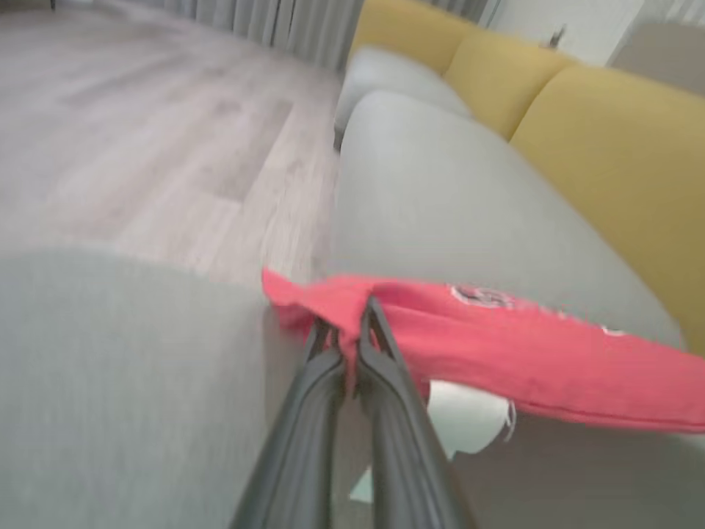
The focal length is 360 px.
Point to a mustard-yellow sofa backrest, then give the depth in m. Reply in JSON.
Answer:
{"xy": [673, 191], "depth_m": 0.727}

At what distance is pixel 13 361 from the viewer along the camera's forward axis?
0.641ft

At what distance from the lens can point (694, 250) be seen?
652 mm

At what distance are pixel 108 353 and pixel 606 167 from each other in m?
1.104

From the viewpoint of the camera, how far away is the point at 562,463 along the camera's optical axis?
24.5cm

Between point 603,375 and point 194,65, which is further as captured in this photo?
point 194,65

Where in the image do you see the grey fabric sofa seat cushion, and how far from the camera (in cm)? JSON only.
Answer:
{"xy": [467, 191], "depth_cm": 68.5}

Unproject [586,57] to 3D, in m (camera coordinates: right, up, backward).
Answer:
(1.034, 0.917, -1.587)

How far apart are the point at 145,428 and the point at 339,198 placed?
2.534 ft

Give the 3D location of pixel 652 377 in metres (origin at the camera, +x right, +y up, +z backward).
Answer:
(0.130, -0.049, -0.150)

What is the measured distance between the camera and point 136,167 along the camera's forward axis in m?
1.049

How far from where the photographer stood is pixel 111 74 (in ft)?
5.009

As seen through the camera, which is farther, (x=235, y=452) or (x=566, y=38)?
(x=566, y=38)

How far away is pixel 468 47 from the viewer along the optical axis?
2.140 metres

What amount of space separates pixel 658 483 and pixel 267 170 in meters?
1.286

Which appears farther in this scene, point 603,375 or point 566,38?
point 566,38

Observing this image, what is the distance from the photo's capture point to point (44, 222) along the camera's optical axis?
0.780m

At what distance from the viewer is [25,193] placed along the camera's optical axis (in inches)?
32.44

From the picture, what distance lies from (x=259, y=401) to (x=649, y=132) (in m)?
1.041

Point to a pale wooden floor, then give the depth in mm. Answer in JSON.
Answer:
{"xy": [64, 133], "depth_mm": 1070}
